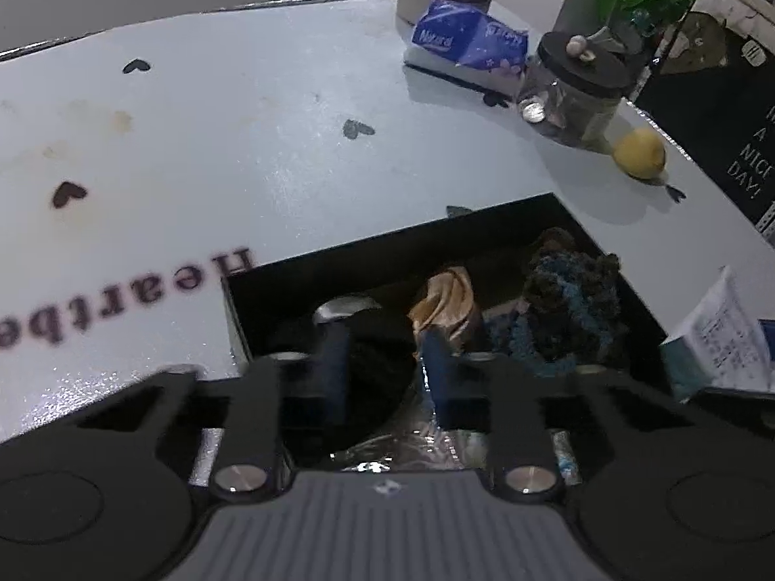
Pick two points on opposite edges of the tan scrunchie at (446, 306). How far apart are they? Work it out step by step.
Real span ≈ 2.9 cm
Edge pixels: (426, 293), (474, 320)
Span in pixels = √((474 − 426)² + (320 − 293)²) = 55 px
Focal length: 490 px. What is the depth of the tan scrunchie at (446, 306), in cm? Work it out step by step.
Depth = focal length × real span / span in pixels = 490 × 2.9 / 55 = 25.8 cm
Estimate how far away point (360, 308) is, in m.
0.233
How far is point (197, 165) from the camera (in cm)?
33.7
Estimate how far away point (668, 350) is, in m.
0.148
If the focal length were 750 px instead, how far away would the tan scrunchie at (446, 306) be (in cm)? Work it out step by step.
Depth = focal length × real span / span in pixels = 750 × 2.9 / 55 = 39.5 cm
